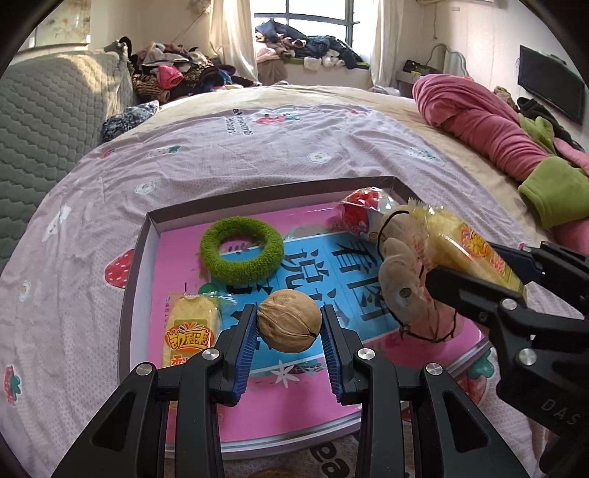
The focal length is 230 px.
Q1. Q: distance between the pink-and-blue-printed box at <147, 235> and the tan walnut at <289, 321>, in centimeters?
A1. 18.2

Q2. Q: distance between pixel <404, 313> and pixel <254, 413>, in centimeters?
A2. 12.8

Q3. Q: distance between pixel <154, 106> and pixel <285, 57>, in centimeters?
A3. 173.1

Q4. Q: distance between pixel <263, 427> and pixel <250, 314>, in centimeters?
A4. 8.4

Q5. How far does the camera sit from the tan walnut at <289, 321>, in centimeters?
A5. 10.1

